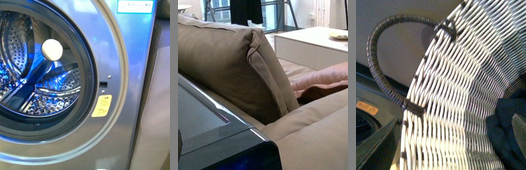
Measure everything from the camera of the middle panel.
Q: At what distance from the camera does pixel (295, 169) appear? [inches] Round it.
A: approx. 16 in
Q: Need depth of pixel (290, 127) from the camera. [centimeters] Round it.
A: approx. 57 cm
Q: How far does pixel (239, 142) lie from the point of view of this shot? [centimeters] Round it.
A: approx. 27 cm
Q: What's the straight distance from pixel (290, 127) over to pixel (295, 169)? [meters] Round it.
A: approx. 0.16 m
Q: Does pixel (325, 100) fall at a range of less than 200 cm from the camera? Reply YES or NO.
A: YES
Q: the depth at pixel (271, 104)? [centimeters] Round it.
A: approx. 69 cm
